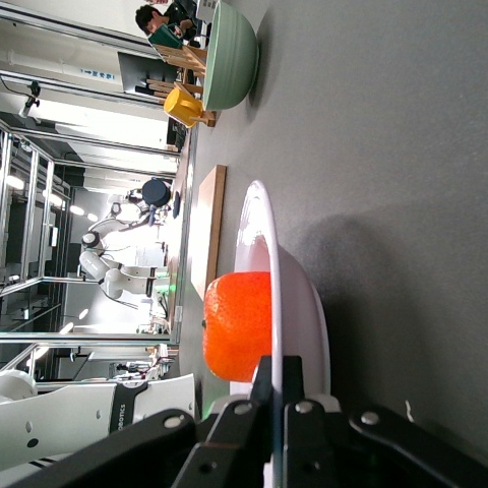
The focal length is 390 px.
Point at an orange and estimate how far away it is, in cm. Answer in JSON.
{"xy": [237, 338], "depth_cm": 19.6}
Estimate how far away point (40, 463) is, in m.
0.577
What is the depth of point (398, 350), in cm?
16.2
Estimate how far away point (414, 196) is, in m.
0.162
